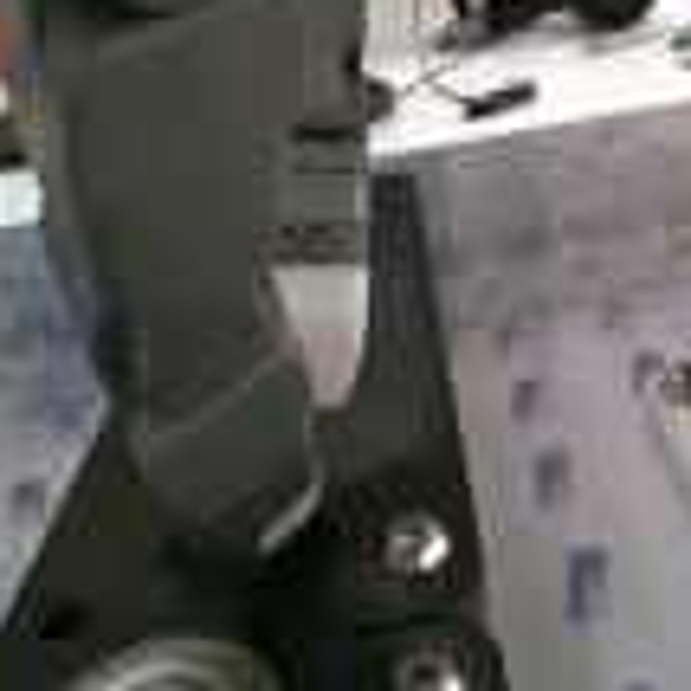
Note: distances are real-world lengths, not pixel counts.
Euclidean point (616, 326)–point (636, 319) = 0.5 cm
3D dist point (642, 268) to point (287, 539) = 12.2 cm
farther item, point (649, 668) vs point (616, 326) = point (616, 326)
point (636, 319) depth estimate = 19.4 cm
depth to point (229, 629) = 12.6 cm
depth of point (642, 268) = 21.7 cm
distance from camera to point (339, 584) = 12.8 cm
